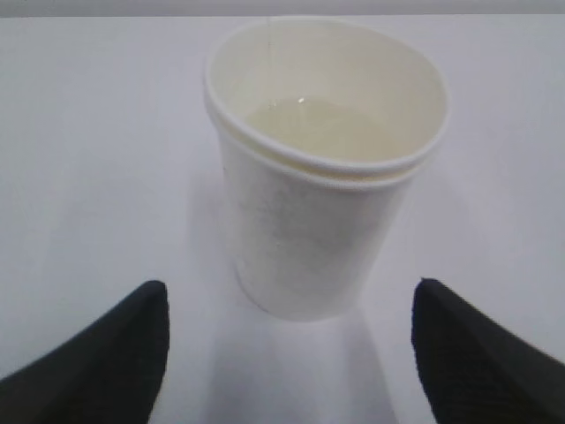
the surface at 524,122 depth from viewpoint - 25.7cm.
the surface at 206,141 camera depth - 22.9cm.
the surface at 101,62 z distance from camera - 28.2cm.
true distance the surface at 42,139 to the surface at 101,62 - 8.2cm.
camera-to-surface at 303,201 distance - 11.4cm.
lens-to-surface at 465,178 distance - 21.8cm.
est. distance the surface at 524,122 to the surface at 465,178 - 7.3cm.
viewer distance to the surface at 564,115 - 26.5cm.
